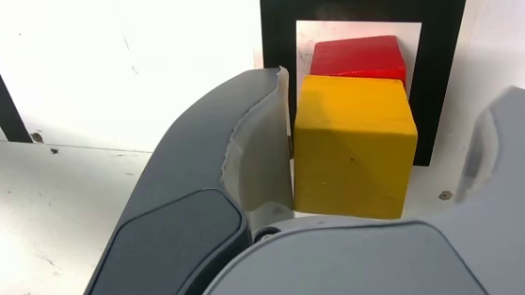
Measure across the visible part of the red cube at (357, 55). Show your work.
True size ≈ 4.3 cm
Edges: (314, 50), (404, 61)
Size in the image = √((404 − 314)² + (61 − 50)²) = 91 px
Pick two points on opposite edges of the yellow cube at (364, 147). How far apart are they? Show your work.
True size ≈ 4.0 cm
Edges: (294, 142), (415, 151)
Size in the image = √((415 − 294)² + (151 − 142)²) = 121 px
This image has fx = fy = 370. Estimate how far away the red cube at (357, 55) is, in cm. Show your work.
Depth = focal length × true size / size in the image = 370 × 4.3 / 91 = 17.5 cm
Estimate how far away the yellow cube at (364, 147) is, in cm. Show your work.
Depth = focal length × true size / size in the image = 370 × 4.0 / 121 = 12.2 cm
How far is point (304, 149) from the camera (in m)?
0.126
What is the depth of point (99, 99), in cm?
23.0
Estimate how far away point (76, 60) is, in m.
0.218
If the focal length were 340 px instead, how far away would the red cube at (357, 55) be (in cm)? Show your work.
Depth = focal length × true size / size in the image = 340 × 4.3 / 91 = 16.1 cm
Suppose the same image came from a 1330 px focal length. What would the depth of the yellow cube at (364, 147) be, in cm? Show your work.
Depth = focal length × true size / size in the image = 1330 × 4.0 / 121 = 44.0 cm
